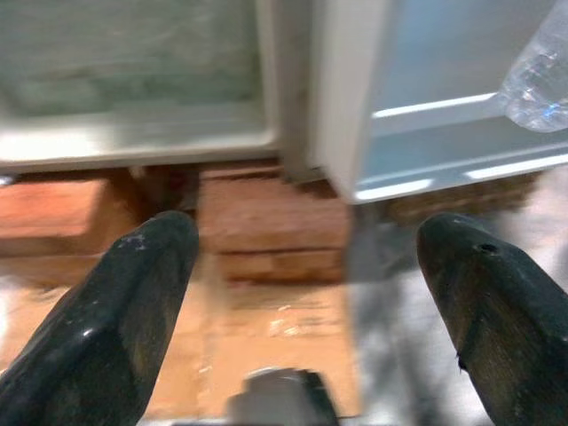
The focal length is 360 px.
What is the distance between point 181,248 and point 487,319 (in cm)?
6.7

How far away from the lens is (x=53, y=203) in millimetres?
518

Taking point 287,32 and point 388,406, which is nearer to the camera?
point 287,32

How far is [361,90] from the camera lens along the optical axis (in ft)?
0.94

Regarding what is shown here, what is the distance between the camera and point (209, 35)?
0.45 metres

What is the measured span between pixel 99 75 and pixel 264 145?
24.1cm

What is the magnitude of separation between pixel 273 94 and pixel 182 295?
32.8 centimetres

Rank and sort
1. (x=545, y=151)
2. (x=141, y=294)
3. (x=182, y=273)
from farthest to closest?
1. (x=545, y=151)
2. (x=182, y=273)
3. (x=141, y=294)

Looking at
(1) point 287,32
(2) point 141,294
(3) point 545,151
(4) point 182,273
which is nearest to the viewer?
(2) point 141,294

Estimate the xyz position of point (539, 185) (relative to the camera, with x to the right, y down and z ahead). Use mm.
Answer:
(520, -52, 752)

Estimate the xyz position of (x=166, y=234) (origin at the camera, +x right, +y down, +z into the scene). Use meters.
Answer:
(-0.027, 0.005, 0.079)

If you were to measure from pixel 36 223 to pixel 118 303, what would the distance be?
0.55 meters

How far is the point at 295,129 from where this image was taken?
0.41 metres

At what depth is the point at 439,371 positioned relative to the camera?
58.7cm

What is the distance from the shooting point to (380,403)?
1.864 feet

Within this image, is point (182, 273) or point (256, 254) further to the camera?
point (256, 254)

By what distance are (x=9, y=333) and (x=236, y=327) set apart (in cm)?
39.8

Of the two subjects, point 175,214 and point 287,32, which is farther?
point 287,32

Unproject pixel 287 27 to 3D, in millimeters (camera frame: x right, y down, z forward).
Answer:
(-1, -157, 309)

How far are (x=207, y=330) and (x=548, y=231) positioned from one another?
675mm

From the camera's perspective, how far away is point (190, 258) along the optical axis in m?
0.10

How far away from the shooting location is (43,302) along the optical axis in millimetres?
650

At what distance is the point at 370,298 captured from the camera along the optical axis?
0.65 metres
